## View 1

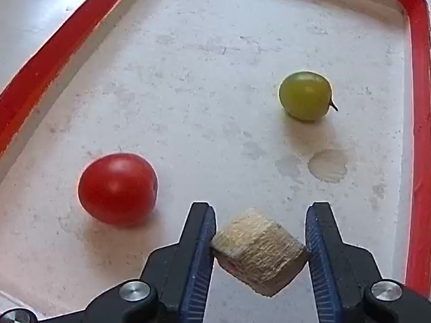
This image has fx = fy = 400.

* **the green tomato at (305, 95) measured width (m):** 0.028
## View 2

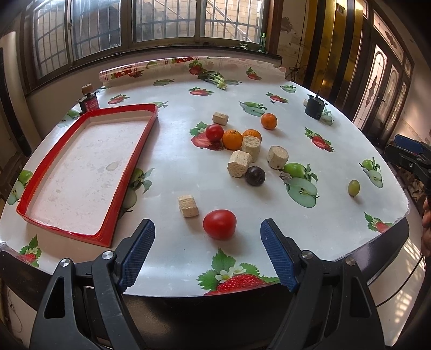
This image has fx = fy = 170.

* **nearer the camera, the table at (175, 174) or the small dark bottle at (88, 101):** table
